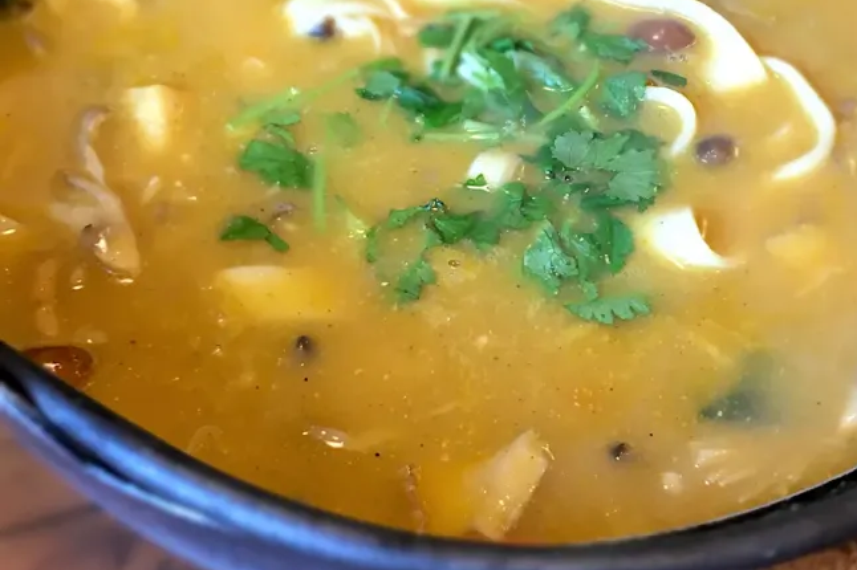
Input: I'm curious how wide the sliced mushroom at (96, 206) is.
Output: Around 0.6 in.
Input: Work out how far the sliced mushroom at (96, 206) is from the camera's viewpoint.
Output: Around 15.8 in.
